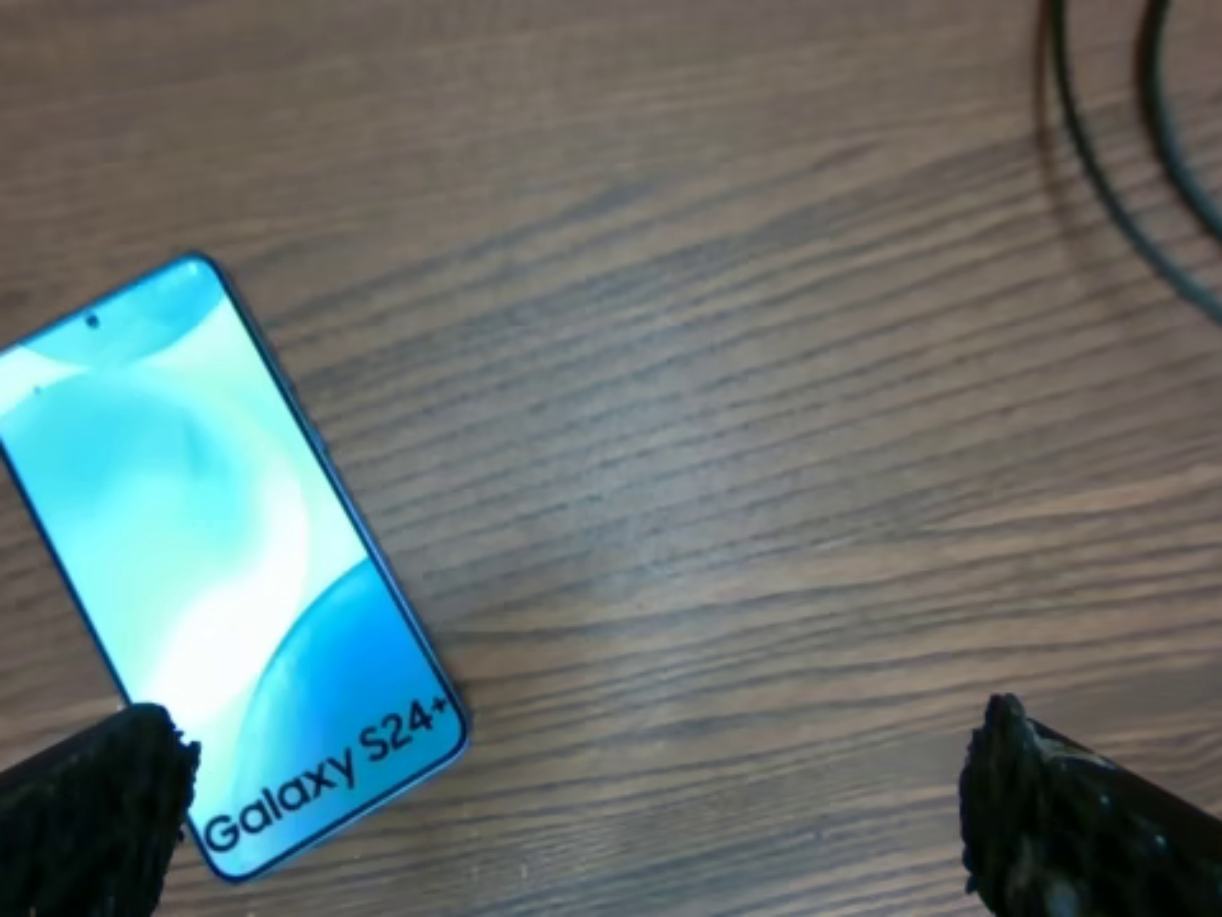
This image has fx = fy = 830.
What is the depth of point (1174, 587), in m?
0.240
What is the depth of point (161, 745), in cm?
9.1
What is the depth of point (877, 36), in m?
0.265
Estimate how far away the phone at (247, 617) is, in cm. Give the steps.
True size ≈ 15.8 cm
Edges: (86, 309), (353, 819)
Size in pixels = √((353 − 86)² + (819 − 309)²) = 576 px
Distance = focal length × true size / size in pixels = 830 × 15.8 / 576 = 22.8 cm
